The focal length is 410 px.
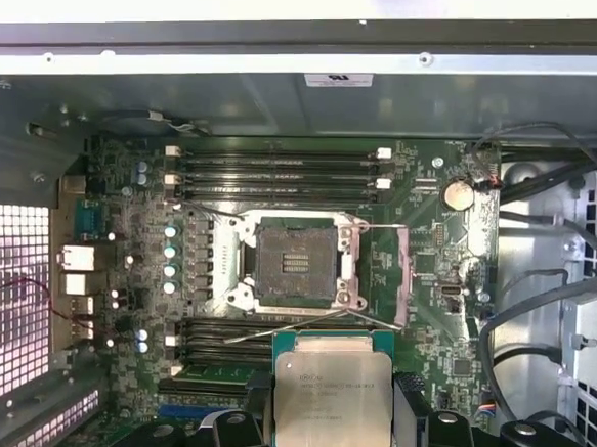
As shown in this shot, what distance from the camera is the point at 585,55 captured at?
139 mm

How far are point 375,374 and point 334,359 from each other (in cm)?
1.5

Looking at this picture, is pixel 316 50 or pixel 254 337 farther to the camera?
pixel 254 337

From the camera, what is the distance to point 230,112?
9.73 inches

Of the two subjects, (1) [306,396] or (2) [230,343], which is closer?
(1) [306,396]

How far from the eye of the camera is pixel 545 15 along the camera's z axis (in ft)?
0.45

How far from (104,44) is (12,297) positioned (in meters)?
0.18

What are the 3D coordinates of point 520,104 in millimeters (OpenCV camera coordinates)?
(115, -62, 206)

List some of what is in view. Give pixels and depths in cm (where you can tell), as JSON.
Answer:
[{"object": "white sticker", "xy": [338, 80]}, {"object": "case wall", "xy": [240, 96], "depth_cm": 21.5}, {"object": "cpu", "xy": [333, 397], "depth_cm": 14.2}]

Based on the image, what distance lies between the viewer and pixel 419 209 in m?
0.29

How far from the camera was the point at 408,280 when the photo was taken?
290 millimetres

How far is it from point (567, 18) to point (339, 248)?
0.19 meters

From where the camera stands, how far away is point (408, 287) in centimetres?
29.0

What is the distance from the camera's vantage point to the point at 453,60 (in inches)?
5.59

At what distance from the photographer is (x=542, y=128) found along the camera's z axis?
0.26 meters

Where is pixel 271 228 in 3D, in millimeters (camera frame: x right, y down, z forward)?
(-19, 4, 297)

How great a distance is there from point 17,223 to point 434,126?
10.58 inches

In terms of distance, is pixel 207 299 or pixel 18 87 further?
pixel 207 299
